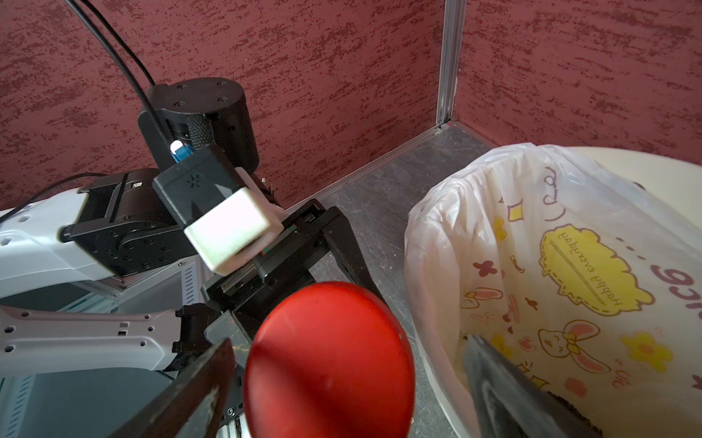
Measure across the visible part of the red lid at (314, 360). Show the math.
Physical size: about 6.2 cm
Endpoints: (248, 360), (412, 360)
Size in pixels = 412 - 248 = 164 px
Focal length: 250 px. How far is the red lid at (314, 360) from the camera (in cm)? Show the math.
Depth = focal length * physical size / size in pixels = 250 * 6.2 / 164 = 9.5 cm
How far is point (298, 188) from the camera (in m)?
0.708
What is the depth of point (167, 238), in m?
0.195
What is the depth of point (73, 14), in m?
0.338
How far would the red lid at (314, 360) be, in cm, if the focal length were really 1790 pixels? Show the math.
Depth = focal length * physical size / size in pixels = 1790 * 6.2 / 164 = 67.7 cm
